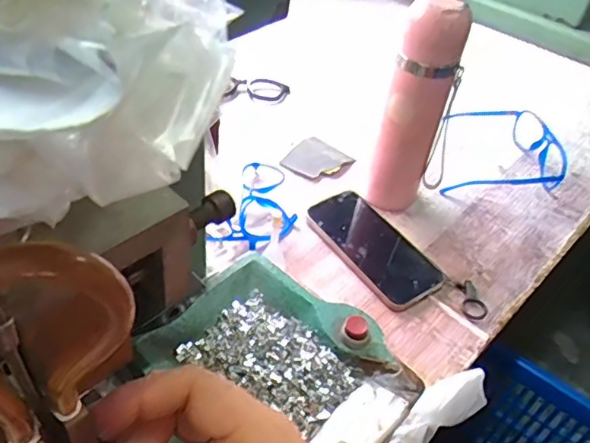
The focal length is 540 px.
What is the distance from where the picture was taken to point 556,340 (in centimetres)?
149.8

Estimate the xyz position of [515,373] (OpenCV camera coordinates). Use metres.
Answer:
(0.372, 0.256, 0.940)

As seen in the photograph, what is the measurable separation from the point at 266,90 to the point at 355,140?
0.186 metres

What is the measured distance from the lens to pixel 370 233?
61.1 cm

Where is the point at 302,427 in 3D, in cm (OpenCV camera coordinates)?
(0.6, 15.0, 39.7)

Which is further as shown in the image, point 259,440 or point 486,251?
point 486,251

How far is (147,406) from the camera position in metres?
0.218

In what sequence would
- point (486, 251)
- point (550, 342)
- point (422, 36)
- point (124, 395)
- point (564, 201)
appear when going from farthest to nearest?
point (550, 342) > point (564, 201) > point (486, 251) > point (422, 36) > point (124, 395)

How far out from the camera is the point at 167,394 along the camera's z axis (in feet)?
0.719

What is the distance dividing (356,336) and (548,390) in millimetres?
640

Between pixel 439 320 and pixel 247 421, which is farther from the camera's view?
pixel 439 320

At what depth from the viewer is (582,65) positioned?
99.1cm

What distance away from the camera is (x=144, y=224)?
0.163m

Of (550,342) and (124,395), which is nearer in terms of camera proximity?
(124,395)

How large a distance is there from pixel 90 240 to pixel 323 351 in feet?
0.995

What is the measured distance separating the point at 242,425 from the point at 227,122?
621 millimetres

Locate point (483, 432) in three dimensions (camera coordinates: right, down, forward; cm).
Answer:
(36.8, 41.4, 108.8)

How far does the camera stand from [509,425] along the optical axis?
1028 mm

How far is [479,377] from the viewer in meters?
0.508

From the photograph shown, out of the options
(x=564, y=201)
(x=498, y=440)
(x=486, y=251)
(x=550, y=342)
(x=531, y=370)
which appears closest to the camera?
(x=486, y=251)

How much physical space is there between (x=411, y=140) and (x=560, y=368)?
3.662 ft

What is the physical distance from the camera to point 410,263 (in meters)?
0.590

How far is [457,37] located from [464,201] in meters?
0.241
